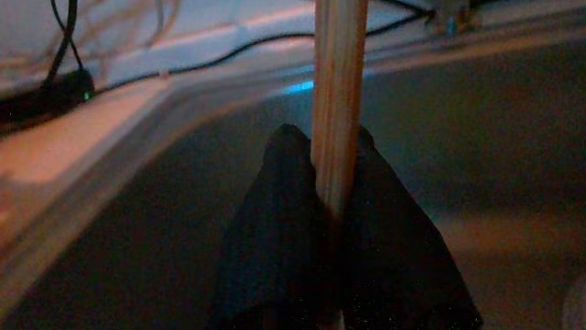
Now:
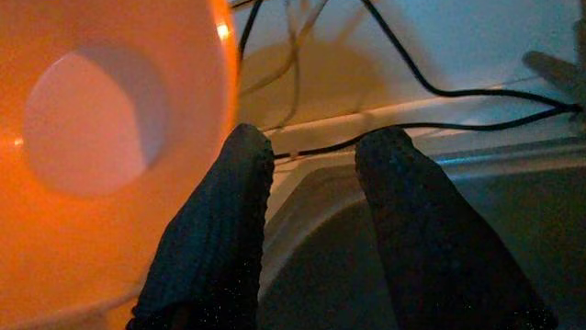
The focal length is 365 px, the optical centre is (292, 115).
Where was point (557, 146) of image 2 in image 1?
[410, 47]
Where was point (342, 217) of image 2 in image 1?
[204, 128]
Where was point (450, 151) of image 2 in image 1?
hidden
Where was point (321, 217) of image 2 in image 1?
[180, 129]
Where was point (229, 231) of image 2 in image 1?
on the gripper
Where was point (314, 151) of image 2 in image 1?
[186, 69]
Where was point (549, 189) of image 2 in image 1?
[402, 88]
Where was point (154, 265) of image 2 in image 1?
on the gripper
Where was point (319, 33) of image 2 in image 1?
out of view
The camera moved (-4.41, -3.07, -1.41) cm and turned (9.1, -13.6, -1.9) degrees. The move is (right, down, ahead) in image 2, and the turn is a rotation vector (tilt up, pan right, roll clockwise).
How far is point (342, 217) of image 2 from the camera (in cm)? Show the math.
Match in image 1: (204, 128)
Lens distortion: small
Without the rotation = (204, 128) rotated by (-9.1, 13.6, 1.9) degrees = (290, 184)
Shift in x = 290 - 342 = -52 px
Pixels from centre = 290 - 292 = -2 px
Depth = (focal length * move right - pixels from centre * move ahead) / shift = (365 * (-4.41) - (-2) * (-1.41)) / (-52) = (-1609.65 - 2.82) / (-52) = -1612.47 / (-52) = 31.0 cm
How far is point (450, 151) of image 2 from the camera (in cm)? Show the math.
Match in image 1: hidden, so can't triangulate
Estimated depth: about 33.7 cm
